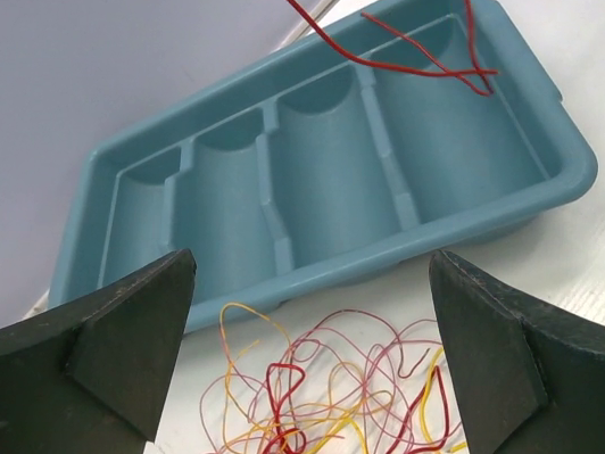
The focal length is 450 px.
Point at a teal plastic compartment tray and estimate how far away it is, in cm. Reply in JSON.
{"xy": [316, 170], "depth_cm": 49.6}
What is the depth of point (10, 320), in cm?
62.9
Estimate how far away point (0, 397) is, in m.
0.063
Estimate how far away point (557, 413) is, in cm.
7.0
